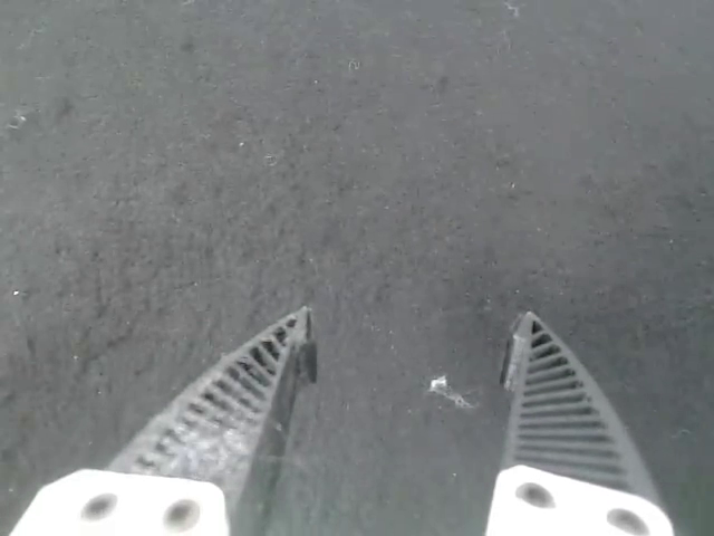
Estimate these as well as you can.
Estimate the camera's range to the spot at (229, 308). 210 millimeters
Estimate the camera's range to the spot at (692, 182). 199 millimeters
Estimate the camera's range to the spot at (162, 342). 209 millimeters
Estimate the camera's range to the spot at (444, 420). 182 millimeters
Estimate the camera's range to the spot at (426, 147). 222 millimeters
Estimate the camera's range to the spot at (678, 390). 174 millimeters
